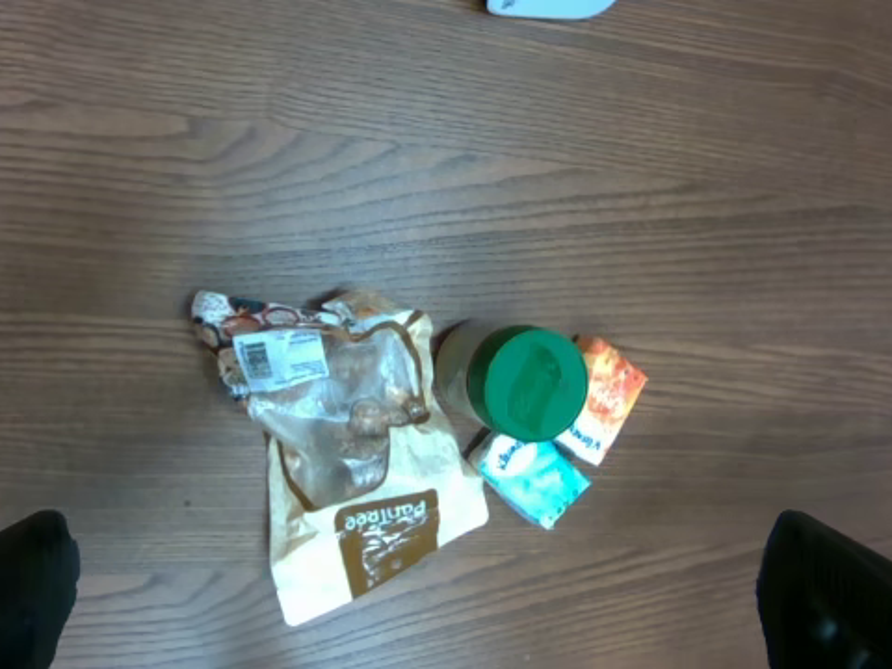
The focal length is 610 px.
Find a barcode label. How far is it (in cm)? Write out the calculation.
Location: (279, 354)
Endpoints: (242, 366), (322, 349)
Span in the image = sqrt((322 - 242)^2 + (366 - 349)^2) = 82 px
True span: about 4.7 cm
Distance from the camera = focal length * true span / span in the image = 610 * 4.7 / 82 = 35.0 cm
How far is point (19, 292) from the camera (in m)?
0.349
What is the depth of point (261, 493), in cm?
39.4
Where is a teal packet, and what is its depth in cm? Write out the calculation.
Location: (539, 484)
Endpoints: (504, 498), (554, 448)
Span in the image = sqrt((554 - 504)^2 + (498 - 448)^2) = 71 px
True span: about 4.8 cm
Distance from the camera = focal length * true span / span in the image = 610 * 4.8 / 71 = 41.2 cm
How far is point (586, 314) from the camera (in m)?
0.440
